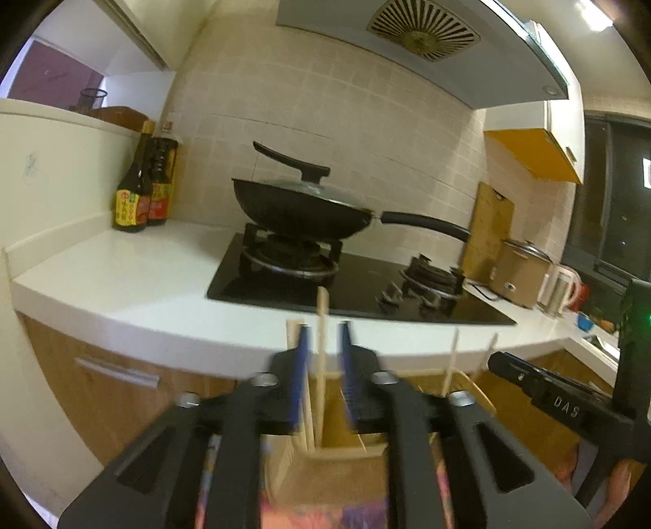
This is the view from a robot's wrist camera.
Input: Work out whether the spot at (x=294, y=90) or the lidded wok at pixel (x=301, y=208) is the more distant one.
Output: The spot at (x=294, y=90).
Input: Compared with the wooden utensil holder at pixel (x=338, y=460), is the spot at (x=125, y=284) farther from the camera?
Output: Yes.
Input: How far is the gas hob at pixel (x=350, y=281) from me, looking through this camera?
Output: 53.0cm.
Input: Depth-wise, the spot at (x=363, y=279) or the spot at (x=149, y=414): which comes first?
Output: The spot at (x=149, y=414).
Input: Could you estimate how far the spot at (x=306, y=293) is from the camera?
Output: 41.4cm.
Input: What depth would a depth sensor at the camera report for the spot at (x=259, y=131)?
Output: 69.1cm.
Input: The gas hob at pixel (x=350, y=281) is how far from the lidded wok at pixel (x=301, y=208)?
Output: 19.7cm.
